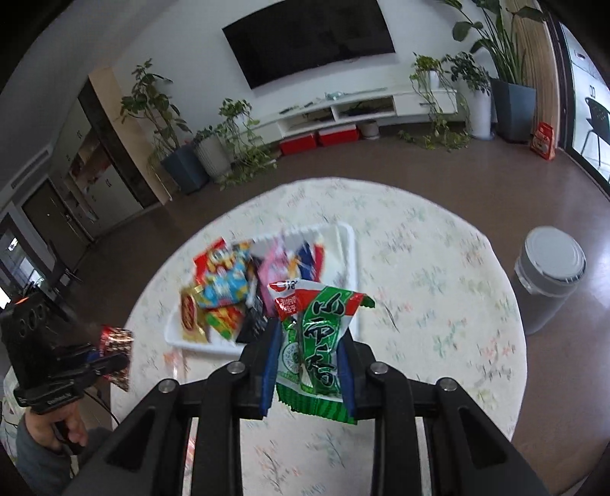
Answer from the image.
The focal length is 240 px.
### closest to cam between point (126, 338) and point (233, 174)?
Point (126, 338)

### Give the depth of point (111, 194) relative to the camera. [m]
2.36 m

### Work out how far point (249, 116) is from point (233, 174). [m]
0.55 m

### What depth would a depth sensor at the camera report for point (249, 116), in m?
1.68 m

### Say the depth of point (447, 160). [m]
1.21 m

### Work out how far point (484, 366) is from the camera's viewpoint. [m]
0.15 m

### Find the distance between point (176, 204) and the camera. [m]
2.19 m

